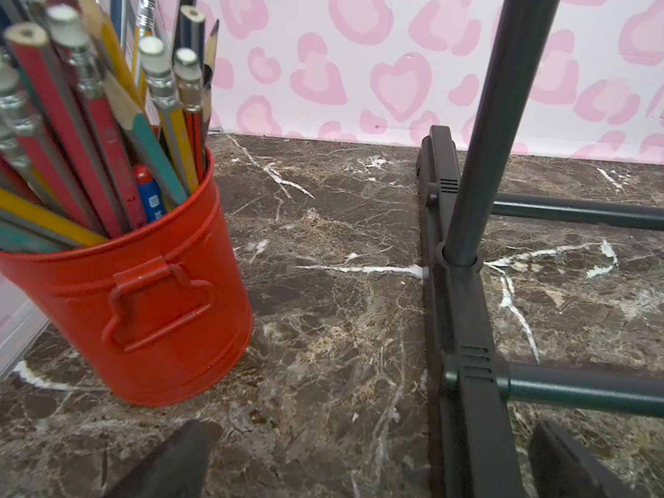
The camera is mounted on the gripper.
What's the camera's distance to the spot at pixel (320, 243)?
Roughly 296 mm from the viewpoint.
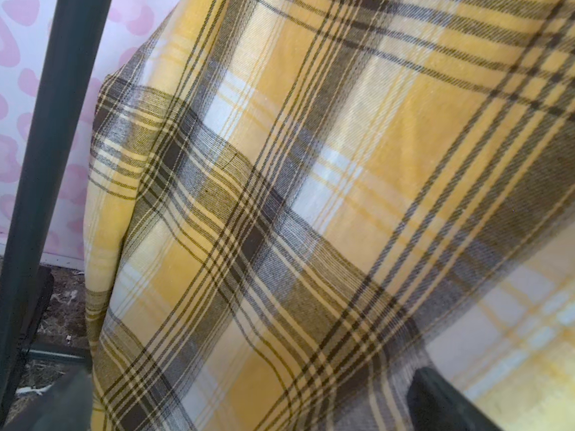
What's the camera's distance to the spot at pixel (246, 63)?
Roughly 233 mm from the viewpoint.
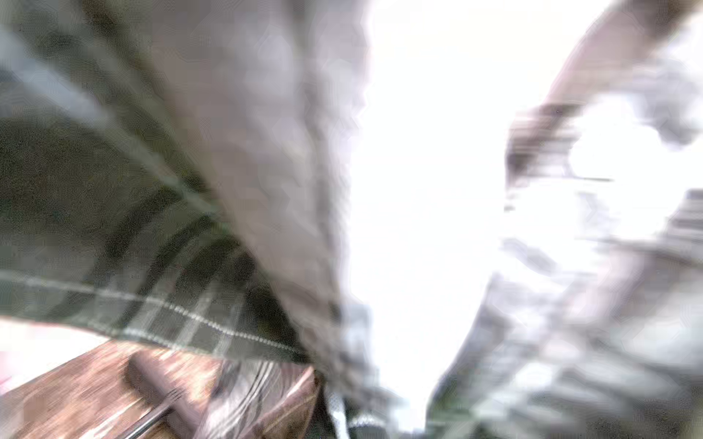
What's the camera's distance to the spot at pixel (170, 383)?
Roughly 458 mm from the viewpoint.
